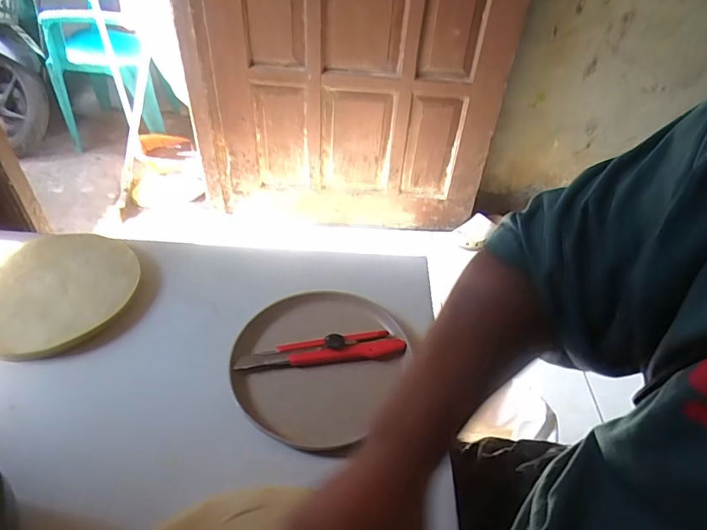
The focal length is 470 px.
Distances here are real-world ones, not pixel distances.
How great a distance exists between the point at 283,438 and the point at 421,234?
4.971 feet

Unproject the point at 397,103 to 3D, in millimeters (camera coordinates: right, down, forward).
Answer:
(145, -535, 1564)

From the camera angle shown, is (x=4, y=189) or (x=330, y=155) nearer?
(x=4, y=189)

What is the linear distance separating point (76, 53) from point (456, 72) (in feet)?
5.57

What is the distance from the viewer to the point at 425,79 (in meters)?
1.50

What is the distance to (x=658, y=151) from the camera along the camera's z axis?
287 mm

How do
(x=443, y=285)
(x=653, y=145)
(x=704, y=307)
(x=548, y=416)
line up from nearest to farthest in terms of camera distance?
(x=704, y=307) < (x=653, y=145) < (x=548, y=416) < (x=443, y=285)

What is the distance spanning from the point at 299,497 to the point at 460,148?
57.54 inches

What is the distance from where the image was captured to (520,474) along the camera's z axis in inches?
19.39

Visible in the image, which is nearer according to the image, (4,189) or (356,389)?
(356,389)

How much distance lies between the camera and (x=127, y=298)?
1.753 ft

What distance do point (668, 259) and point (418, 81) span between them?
4.461 feet

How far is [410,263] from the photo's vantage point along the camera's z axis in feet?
2.12

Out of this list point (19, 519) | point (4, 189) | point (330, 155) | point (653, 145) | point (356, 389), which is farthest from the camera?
point (330, 155)

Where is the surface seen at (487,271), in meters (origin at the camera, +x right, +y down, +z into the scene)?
(0.103, 0.005, 0.363)

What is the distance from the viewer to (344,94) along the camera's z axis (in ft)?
4.92

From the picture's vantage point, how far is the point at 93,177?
230.0 centimetres

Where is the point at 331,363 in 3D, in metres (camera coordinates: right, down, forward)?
(-0.023, 0.106, 0.508)

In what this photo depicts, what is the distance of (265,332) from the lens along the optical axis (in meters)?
0.53

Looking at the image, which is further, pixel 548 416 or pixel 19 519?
pixel 548 416

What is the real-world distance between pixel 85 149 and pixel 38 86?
1.129 feet

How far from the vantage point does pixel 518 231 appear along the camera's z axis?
0.38m
